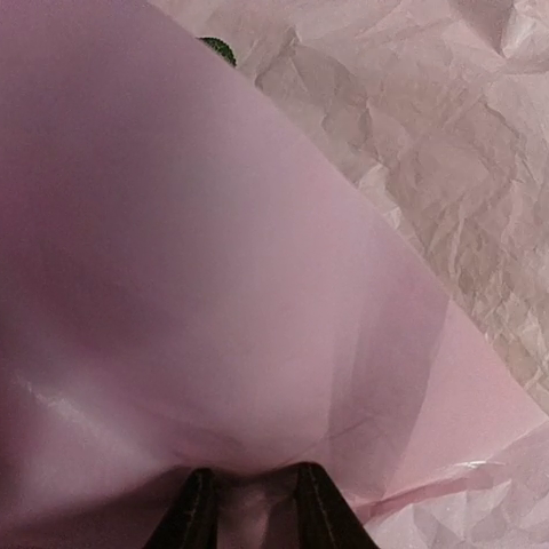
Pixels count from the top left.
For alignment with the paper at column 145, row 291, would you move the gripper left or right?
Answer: Confirmed: left.
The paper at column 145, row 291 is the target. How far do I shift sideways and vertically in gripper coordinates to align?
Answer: Move the gripper 2.9 cm left and 4.3 cm up.
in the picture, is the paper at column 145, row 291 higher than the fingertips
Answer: Yes.
